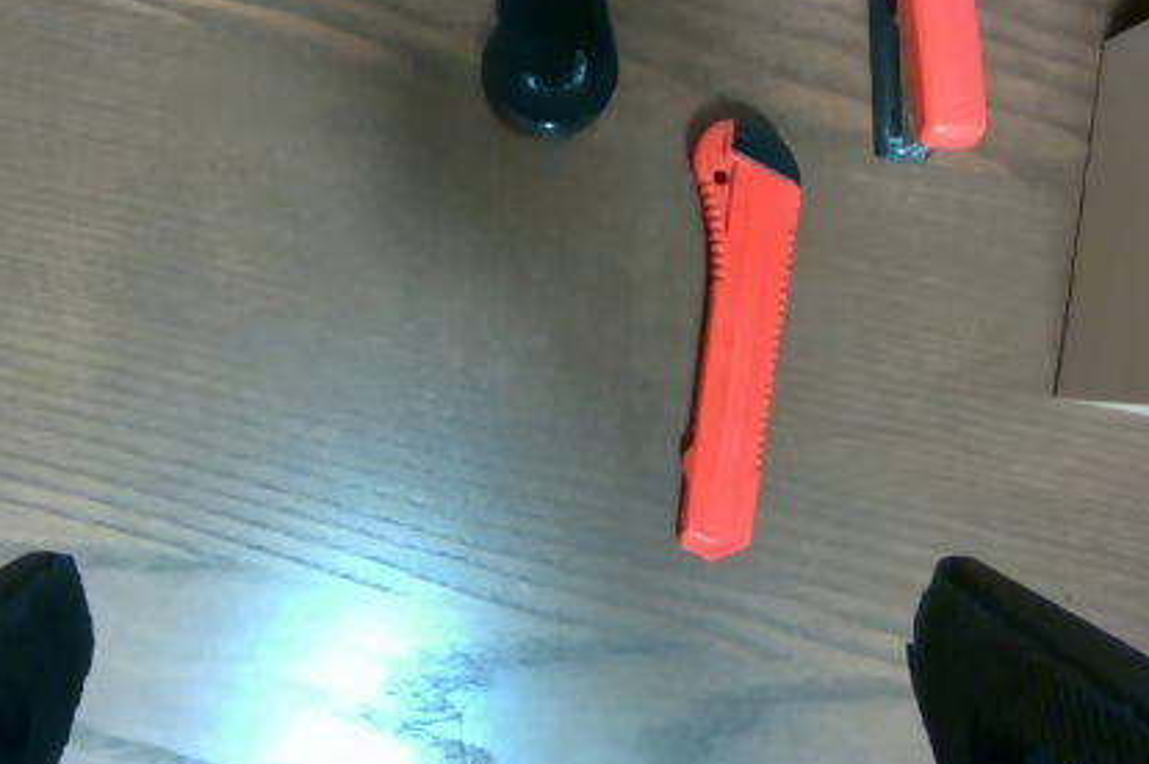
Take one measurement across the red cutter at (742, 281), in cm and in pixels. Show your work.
Physical size ≈ 14.9 cm
Endpoints: (733, 553), (749, 116)
Apparent size = √((749 - 733)² + (553 - 116)²) = 437 px
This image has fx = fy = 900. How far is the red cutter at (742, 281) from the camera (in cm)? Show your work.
Distance = focal length · physical size / apparent size = 900 · 14.9 / 437 = 30.7 cm
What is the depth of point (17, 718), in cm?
8.4
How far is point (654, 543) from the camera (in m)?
0.311
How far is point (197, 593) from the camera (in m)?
0.304
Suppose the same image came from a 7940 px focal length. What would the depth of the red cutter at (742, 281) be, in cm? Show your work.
Distance = focal length · physical size / apparent size = 7940 · 14.9 / 437 = 270.7 cm
